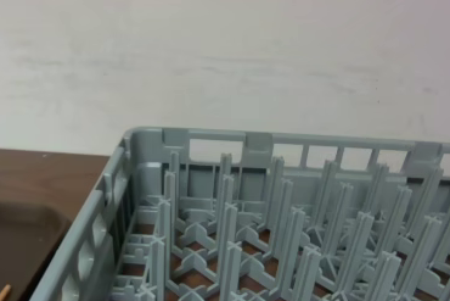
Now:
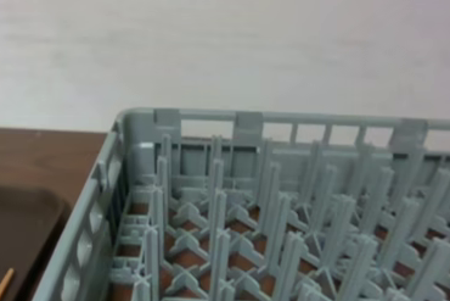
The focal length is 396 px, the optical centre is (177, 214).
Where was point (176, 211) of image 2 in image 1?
[183, 231]
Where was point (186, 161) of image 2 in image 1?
[194, 182]
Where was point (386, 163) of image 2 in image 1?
[402, 184]
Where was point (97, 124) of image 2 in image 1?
[105, 148]
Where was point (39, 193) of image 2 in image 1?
[42, 211]
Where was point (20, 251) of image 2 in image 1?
[18, 268]
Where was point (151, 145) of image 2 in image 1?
[158, 165]
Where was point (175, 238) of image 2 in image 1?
[182, 258]
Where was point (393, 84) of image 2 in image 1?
[403, 112]
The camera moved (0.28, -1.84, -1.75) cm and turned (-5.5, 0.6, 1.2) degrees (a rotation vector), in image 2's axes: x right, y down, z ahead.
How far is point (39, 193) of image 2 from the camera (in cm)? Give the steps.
Same point in image 1: (42, 211)
Lens distortion: small
With the camera's turn undone = (42, 211) rotated by (5.5, -0.6, -1.2) degrees = (36, 176)
Shift in y = 176 - 193 = -17 px
Pixels from centre = 176 - 214 = -38 px
Depth = (focal length * move down - pixels from centre * move ahead) / shift = (396 * (-1.84) - (-38) * (-1.75)) / (-17) = (-728.64 - 66.5) / (-17) = -795.14 / (-17) = 46.8 cm
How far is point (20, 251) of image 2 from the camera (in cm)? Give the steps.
Same point in image 1: (18, 268)
Lens distortion: small
With the camera's turn undone = (18, 268) rotated by (5.5, -0.6, -1.2) degrees = (15, 233)
Shift in y = 233 - 251 = -18 px
Pixels from centre = 233 - 214 = 19 px
Depth = (focal length * move down - pixels from centre * move ahead) / shift = (396 * (-1.84) - 19 * (-1.75)) / (-18) = (-728.64 - (-33.25)) / (-18) = -695.39 / (-18) = 38.6 cm
